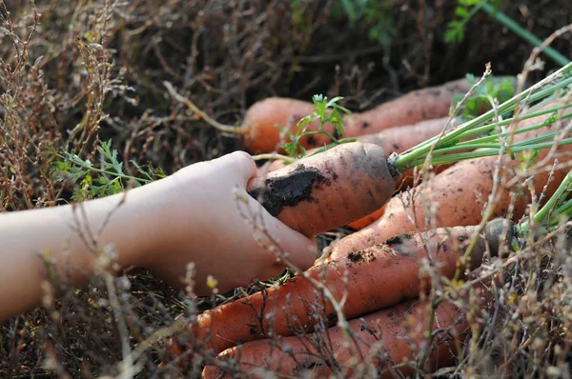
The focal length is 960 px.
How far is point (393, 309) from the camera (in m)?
0.491
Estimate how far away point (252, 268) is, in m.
0.462
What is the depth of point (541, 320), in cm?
41.4
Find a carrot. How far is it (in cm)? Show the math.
Location: (357, 123)
Edge pixels: (179, 100), (505, 77)
Span in the image = sqrt((505 - 179)^2 + (100 - 77)^2) = 327 px
Physical span ≈ 22.3 cm
Depth = focal length * physical span / span in the image = 960 * 22.3 / 327 = 65.5 cm
